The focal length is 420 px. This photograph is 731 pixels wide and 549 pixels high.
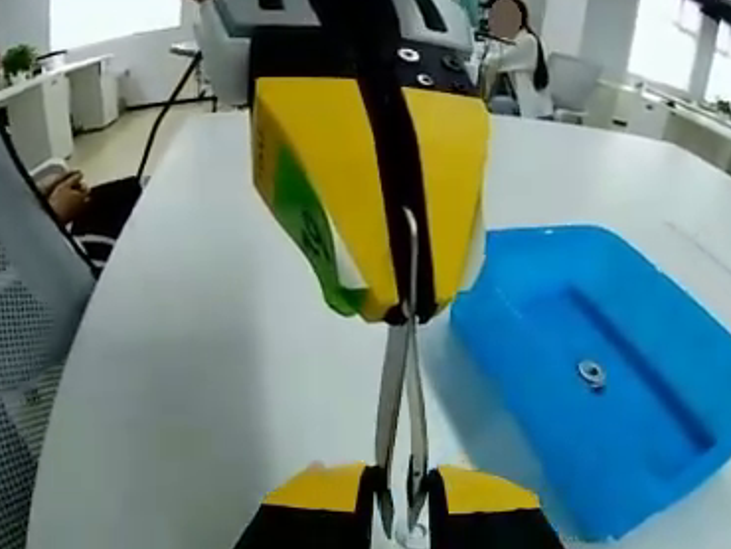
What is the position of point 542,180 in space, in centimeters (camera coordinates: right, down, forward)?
(21.0, -11.4, 46.0)

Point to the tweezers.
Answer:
(406, 388)

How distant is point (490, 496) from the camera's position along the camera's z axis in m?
0.082

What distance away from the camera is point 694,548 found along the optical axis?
0.361ft

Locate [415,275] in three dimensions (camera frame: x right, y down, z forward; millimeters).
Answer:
(10, 0, 80)

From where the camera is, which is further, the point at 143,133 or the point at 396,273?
the point at 143,133

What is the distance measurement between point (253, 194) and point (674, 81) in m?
5.822

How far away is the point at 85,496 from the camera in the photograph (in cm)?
12.8

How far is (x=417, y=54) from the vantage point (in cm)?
9.8

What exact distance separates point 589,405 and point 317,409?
0.117m

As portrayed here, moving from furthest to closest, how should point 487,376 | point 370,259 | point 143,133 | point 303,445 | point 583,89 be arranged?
point 143,133
point 583,89
point 487,376
point 303,445
point 370,259

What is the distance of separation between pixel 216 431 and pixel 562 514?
153mm

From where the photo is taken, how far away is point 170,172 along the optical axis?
414 millimetres

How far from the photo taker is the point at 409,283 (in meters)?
0.080

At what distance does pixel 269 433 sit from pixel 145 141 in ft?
11.097

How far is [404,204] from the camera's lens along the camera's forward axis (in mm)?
86

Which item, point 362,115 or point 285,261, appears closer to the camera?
point 362,115

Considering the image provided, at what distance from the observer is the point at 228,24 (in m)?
0.086
